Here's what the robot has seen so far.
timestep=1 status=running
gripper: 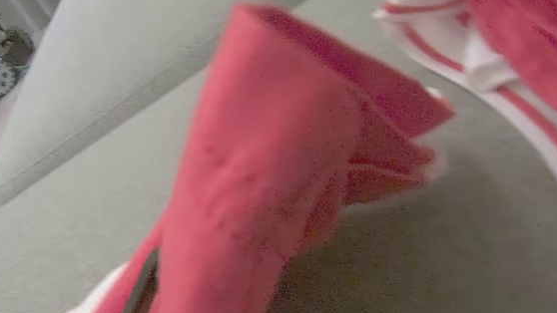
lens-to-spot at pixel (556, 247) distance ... 14 centimetres
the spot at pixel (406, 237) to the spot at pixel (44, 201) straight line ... 27 centimetres
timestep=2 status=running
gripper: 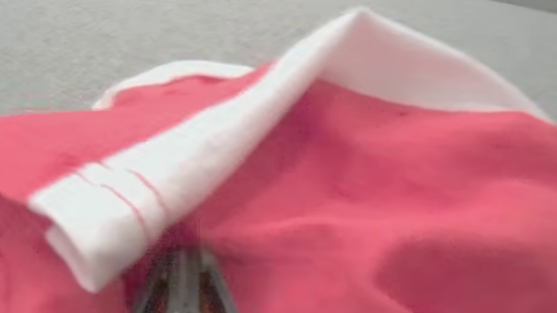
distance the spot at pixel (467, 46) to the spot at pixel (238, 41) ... 12 centimetres
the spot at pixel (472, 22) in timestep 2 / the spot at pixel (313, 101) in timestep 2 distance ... 21 centimetres
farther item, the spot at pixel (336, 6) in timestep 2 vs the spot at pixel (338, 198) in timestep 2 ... The spot at pixel (336, 6) in timestep 2
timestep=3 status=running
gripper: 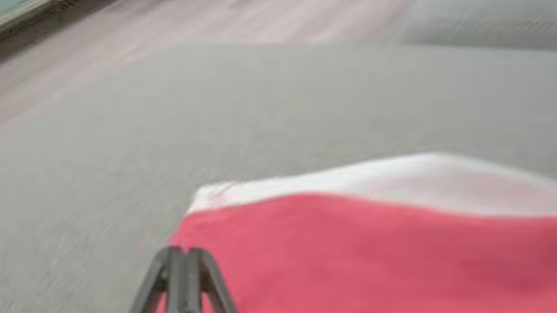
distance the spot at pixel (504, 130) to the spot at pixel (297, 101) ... 13 centimetres
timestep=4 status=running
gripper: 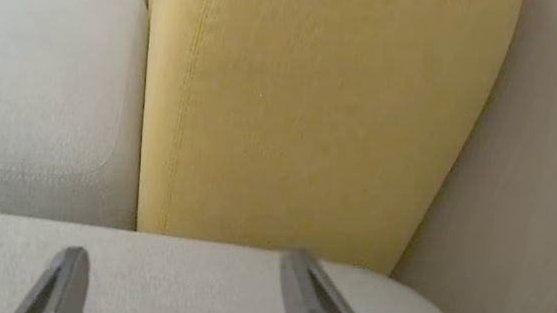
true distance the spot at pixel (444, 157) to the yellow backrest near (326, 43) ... 17 centimetres
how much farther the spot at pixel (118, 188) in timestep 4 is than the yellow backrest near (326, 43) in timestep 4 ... 13 centimetres
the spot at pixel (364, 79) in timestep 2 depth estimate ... 15 centimetres
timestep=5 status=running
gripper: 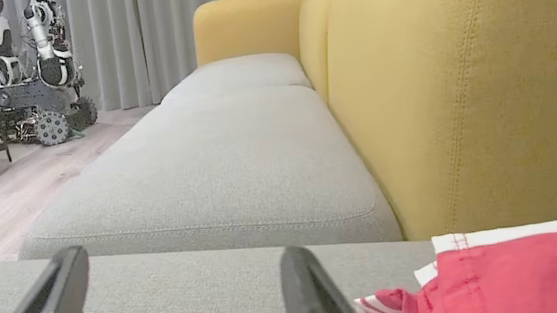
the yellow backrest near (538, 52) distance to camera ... 57 centimetres
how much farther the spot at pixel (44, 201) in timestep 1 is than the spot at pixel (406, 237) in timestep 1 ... 17 centimetres
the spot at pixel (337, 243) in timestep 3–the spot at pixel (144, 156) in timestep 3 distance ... 21 centimetres
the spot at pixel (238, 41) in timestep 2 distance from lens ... 29 centimetres
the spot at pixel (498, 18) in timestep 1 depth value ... 18 centimetres
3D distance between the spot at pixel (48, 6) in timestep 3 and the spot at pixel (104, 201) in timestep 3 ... 242 centimetres
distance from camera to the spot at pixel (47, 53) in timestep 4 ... 75 centimetres
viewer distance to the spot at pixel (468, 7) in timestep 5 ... 58 centimetres
